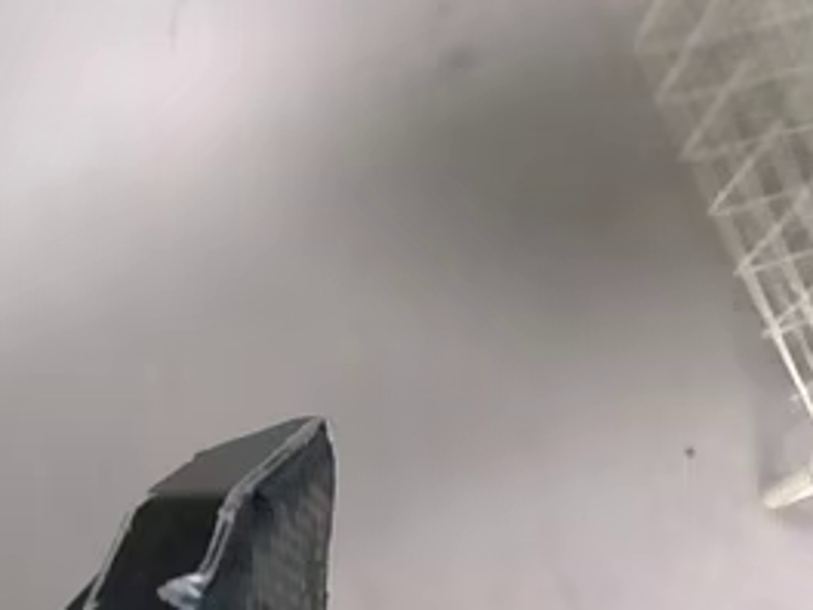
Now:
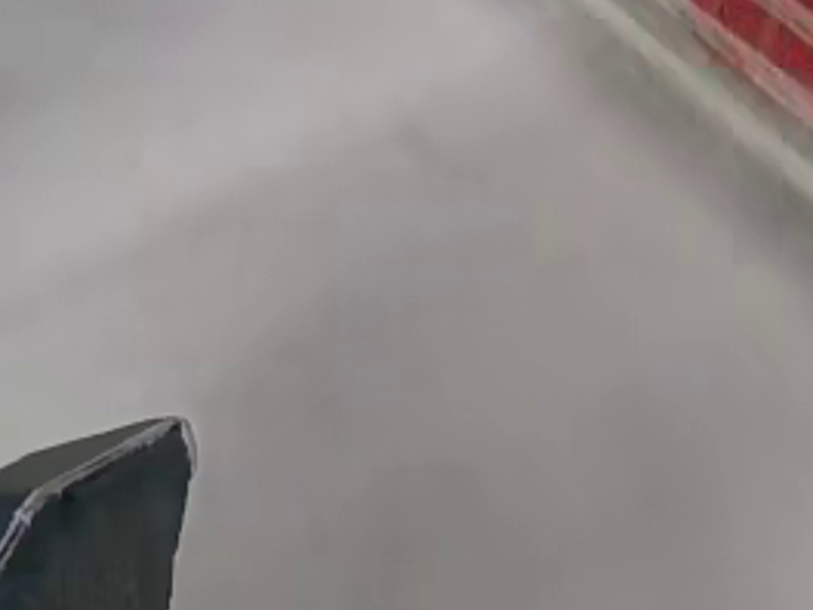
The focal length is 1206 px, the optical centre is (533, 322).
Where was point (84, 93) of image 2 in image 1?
out of view
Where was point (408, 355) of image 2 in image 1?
[349, 267]
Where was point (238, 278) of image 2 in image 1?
[225, 140]
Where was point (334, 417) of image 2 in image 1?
[267, 310]
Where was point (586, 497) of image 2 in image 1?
[455, 451]
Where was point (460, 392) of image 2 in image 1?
[383, 318]
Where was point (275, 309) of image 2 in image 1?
[248, 183]
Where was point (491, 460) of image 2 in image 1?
[387, 392]
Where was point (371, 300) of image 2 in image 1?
[335, 198]
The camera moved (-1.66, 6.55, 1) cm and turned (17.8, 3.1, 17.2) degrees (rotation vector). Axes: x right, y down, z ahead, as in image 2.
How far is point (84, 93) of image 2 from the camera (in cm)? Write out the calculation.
Match in image 1: out of view, so can't triangulate
Depth ~ 25.1 cm
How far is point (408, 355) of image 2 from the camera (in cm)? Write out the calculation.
Match in image 1: (349, 267)
Lens distortion: small
Corrected for the turn = (349, 267) rotated by (-17.8, -3.1, -17.2) degrees = (322, 717)
Disparity in y = 717 - 355 = 362 px
Pixels from centre = 717 - 322 = 395 px
Depth = (focal length * move down - pixels from centre * move ahead) / disparity = (1206 * 6.55 - 395 * 1) / 362 = (7899.3 - 395) / 362 = 7504.3 / 362 = 20.7 cm
